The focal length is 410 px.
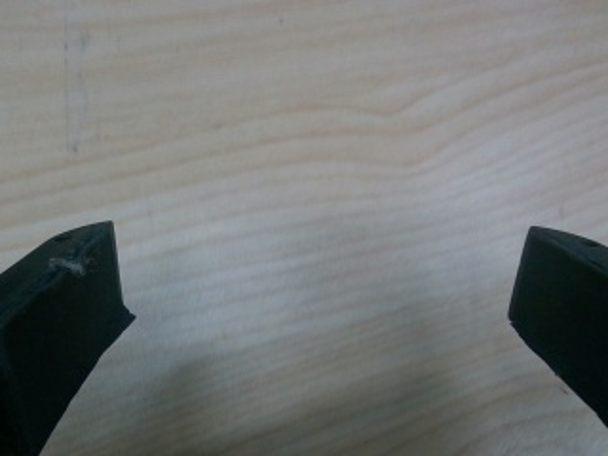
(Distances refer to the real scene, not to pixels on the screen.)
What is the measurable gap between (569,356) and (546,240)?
21mm

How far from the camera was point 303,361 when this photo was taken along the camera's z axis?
116 mm

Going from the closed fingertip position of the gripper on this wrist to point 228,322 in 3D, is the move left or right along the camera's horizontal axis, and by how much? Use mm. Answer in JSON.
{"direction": "left", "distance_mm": 24}

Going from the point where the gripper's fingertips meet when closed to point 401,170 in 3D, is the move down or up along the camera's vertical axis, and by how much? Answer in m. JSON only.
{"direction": "up", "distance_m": 0.028}

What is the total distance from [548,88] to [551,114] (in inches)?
0.57

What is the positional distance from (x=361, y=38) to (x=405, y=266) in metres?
0.111

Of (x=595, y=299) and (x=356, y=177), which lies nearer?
(x=595, y=299)

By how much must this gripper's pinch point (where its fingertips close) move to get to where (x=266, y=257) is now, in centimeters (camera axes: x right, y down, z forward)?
(-1.4, 0.2, 1.8)

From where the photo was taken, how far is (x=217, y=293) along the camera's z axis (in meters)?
0.125

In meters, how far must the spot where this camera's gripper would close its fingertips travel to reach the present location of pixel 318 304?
0.019

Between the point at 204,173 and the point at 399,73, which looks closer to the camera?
the point at 204,173

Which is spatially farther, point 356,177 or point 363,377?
point 356,177

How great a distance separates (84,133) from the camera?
155 millimetres

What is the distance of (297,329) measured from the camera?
12.0cm

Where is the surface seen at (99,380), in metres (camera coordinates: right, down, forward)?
(-0.057, 0.043, 0.111)

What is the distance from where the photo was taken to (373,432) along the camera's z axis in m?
0.107

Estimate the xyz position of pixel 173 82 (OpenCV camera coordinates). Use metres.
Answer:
(-0.055, -0.061, 0.171)

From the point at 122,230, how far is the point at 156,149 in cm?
3.6

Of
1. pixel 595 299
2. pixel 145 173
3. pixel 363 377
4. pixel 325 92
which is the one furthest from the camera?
pixel 325 92

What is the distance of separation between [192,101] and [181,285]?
8.0cm

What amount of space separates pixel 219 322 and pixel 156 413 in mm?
29

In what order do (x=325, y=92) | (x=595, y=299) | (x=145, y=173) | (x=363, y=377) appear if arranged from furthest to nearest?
(x=325, y=92), (x=145, y=173), (x=363, y=377), (x=595, y=299)

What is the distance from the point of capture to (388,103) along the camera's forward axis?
0.165m

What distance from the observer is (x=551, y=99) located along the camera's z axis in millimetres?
166

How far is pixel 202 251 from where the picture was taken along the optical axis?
0.432 ft

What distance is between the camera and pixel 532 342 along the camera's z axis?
8.6 centimetres

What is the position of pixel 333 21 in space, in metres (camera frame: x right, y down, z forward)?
(0.013, -0.095, 0.191)
